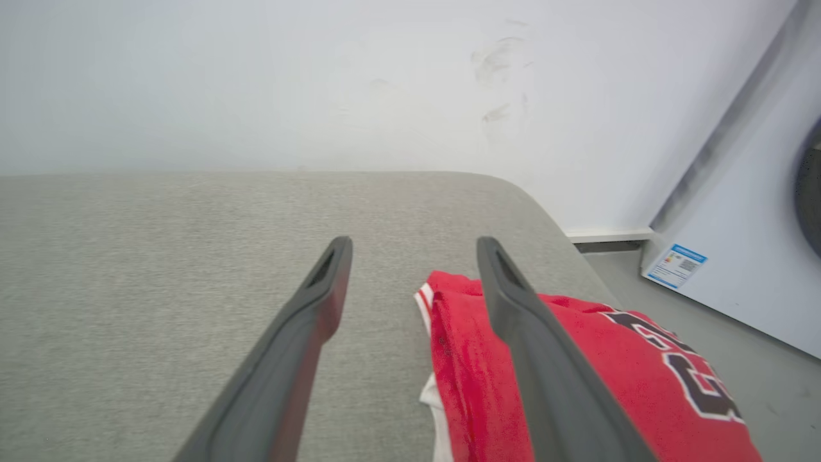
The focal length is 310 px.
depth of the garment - 191 mm
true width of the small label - 107 mm
